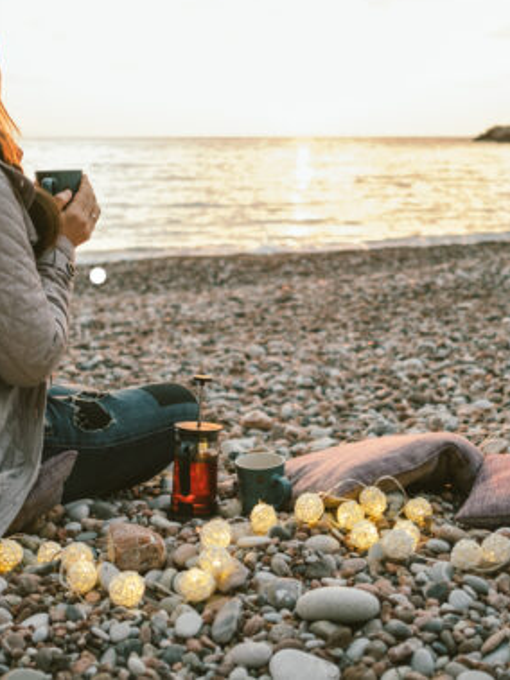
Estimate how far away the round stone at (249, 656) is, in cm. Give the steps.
Opposite edges: (226, 655), (272, 655)
Real size: about 14.6 cm
Size in pixels = 272 - 226 = 46 px
Focal length: about 740 px
Distance from the camera = focal length * real size / size in pixels = 740 * 14.6 / 46 = 234.9 cm
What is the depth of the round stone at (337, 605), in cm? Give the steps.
Opposite edges: (295, 602), (381, 607)
Real size: about 29.0 cm
Size in pixels = sqrt((381 - 295)^2 + (607 - 602)^2) = 86 px
Distance from the camera = focal length * real size / size in pixels = 740 * 29.0 / 86 = 249.5 cm
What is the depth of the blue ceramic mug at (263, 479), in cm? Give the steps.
Opposite edges: (248, 451), (248, 514)
Real size: about 30.1 cm
Size in pixels = 514 - 451 = 63 px
Distance from the camera = focal length * real size / size in pixels = 740 * 30.1 / 63 = 353.6 cm
